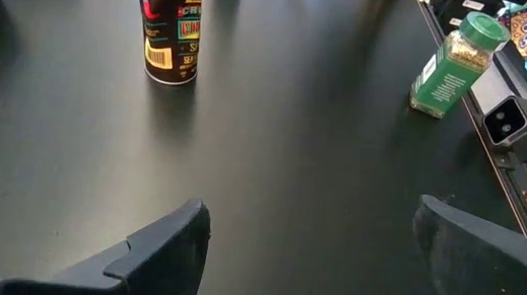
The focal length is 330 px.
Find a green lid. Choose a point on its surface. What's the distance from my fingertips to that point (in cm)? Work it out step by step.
Where the fingertips would meet: at (311, 216), depth ≈ 11.0 cm
Green lid: at (482, 30), depth ≈ 29.5 cm
Forward = object depth - fingertip depth = 29.5 - 11.0 = 18.5 cm
Right of the fingertips ≈ 17.3 cm
Down from the fingertips ≈ -13.5 cm
Distance = √(forward² + right² + down²) = √(18.5² + 17.3² + (-13.5)²) = 28.7 cm
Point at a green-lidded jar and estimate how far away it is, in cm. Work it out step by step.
Location: (459, 62)
Edges: (438, 49), (474, 81)
Apparent size = √((474 - 438)² + (81 - 49)²) = 48 px
True size ≈ 4.8 cm
Depth = focal length · true size / apparent size = 330 · 4.8 / 48 = 33.0 cm
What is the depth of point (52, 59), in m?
0.289
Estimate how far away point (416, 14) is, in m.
0.516
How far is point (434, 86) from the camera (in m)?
0.349
